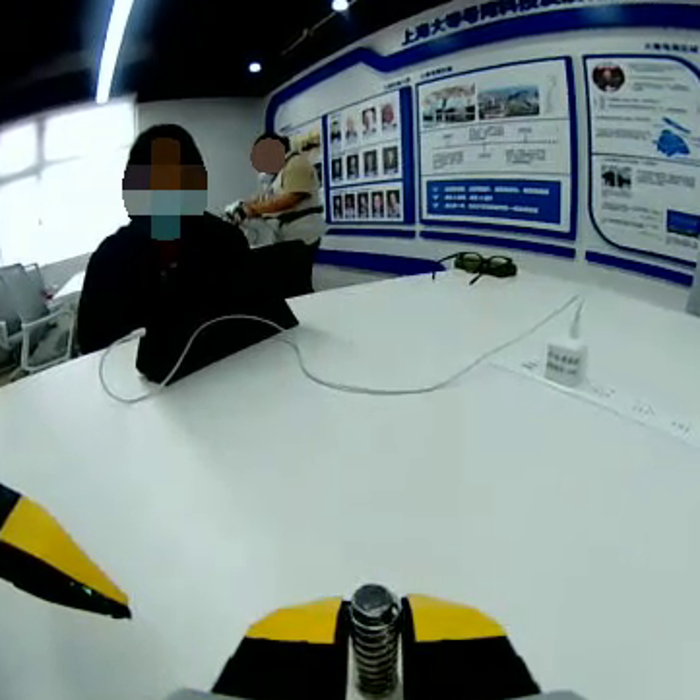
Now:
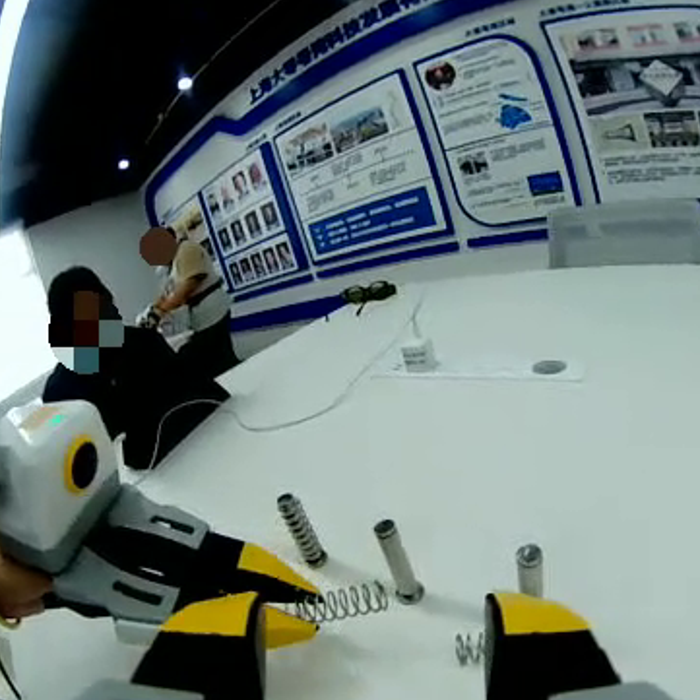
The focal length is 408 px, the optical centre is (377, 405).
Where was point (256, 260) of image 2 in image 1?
[363, 200]
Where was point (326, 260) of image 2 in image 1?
[435, 222]
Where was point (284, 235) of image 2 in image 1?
[398, 183]
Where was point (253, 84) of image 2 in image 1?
[409, 26]
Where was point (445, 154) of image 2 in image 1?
[590, 156]
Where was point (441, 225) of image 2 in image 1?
[564, 227]
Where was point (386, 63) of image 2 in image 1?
[555, 46]
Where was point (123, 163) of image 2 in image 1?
[254, 66]
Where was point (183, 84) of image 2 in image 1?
[338, 5]
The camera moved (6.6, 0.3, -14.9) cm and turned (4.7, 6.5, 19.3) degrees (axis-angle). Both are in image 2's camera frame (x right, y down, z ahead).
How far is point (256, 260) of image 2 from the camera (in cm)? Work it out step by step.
In image 1: (363, 200)
Lens distortion: too large to triangulate
Depth ≈ 329.0 cm
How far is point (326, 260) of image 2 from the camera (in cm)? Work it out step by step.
In image 1: (435, 222)
Lens distortion: too large to triangulate
Depth ≈ 286.0 cm
